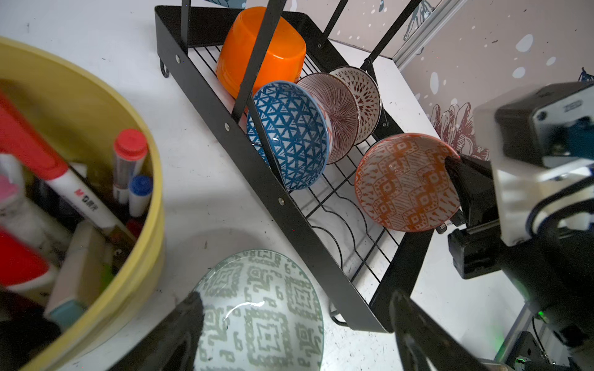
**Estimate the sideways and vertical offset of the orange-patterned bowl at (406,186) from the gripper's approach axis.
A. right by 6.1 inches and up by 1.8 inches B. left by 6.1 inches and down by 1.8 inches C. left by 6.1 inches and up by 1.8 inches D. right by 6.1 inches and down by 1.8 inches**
D.

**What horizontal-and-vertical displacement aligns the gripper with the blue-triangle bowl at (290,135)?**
Left by 0.2 inches and up by 0.5 inches.

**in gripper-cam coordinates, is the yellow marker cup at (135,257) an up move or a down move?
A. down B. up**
B.

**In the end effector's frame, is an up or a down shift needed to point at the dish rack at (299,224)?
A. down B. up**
A.

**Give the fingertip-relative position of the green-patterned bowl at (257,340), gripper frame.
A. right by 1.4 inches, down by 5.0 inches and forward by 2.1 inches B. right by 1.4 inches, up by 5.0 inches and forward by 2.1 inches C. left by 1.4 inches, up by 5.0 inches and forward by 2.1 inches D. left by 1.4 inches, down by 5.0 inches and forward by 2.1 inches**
D.

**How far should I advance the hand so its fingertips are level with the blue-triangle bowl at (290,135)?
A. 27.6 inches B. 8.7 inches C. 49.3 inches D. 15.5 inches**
B.

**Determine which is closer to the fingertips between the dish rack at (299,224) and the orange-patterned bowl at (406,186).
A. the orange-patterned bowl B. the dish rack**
B.

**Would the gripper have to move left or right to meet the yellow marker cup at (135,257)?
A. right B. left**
B.

